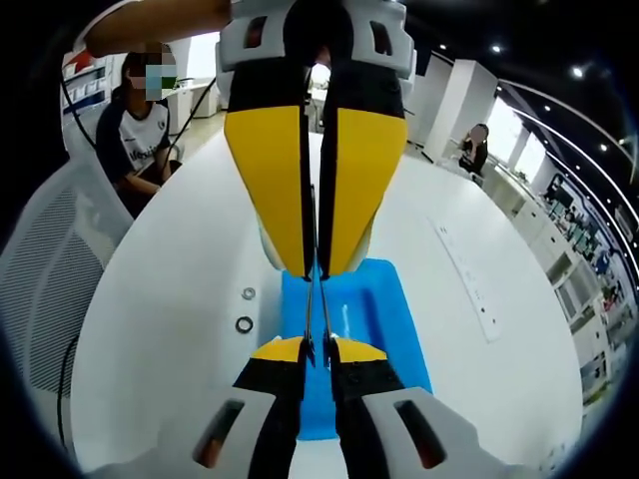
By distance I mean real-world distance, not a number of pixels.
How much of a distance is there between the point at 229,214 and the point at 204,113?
13.737 feet

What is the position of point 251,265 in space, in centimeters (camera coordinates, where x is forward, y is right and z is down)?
(25.1, -8.8, 2.7)

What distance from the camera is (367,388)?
62mm

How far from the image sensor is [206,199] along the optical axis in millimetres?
322

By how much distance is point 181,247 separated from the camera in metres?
0.241

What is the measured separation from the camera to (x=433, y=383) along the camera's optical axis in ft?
0.593

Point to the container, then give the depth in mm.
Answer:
[374, 299], 243 mm

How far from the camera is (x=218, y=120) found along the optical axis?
120.44 inches

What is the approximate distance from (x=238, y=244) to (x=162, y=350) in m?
0.169

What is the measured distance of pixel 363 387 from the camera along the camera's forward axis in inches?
2.46

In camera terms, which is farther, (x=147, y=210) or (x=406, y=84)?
(x=147, y=210)

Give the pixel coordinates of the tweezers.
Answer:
[310,305]

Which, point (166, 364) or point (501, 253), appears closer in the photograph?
point (166, 364)

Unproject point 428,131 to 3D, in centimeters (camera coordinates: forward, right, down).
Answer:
(366.9, 230.6, -242.8)

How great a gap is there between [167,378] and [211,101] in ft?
14.552

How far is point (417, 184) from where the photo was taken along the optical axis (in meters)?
0.567

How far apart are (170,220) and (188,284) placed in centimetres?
13.4

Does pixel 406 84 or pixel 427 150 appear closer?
pixel 406 84

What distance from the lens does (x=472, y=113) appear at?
2659mm
